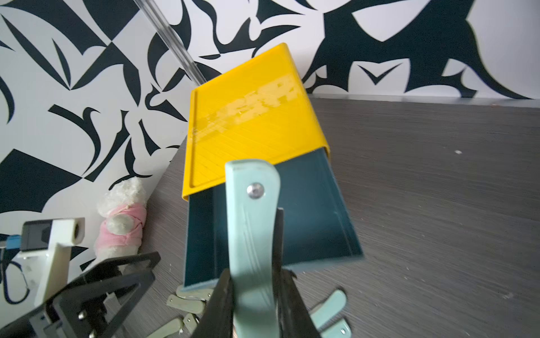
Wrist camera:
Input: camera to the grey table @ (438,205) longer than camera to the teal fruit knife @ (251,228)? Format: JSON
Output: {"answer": true}
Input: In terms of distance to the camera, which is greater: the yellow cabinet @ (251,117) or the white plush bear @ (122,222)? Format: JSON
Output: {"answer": "white plush bear"}
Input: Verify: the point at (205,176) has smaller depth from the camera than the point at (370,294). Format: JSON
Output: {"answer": true}
